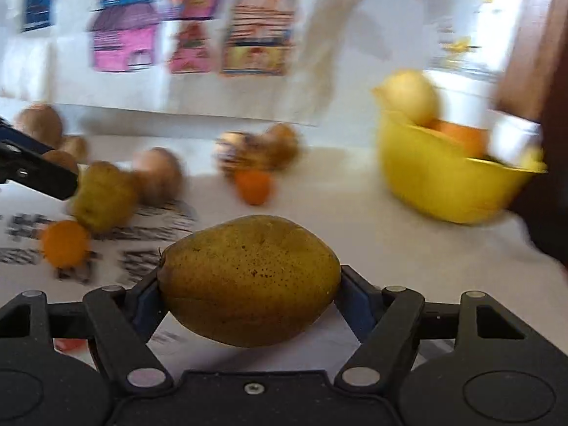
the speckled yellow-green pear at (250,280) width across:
60mm
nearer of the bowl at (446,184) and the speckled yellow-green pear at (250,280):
The speckled yellow-green pear
